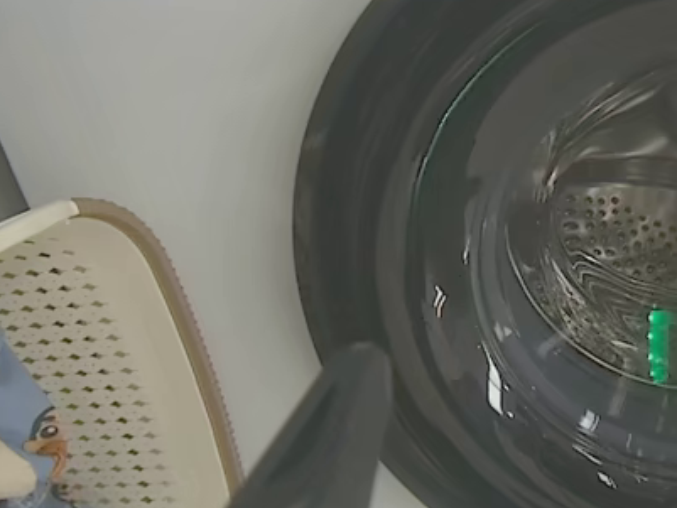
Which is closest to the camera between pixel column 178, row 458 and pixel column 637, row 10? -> Pixel column 637, row 10.
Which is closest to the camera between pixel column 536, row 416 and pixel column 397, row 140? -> Pixel column 397, row 140.
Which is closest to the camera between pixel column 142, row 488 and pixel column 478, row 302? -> Pixel column 478, row 302.
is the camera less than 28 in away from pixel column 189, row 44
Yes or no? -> Yes.
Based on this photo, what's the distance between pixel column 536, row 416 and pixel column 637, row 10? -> Around 10.8 in.
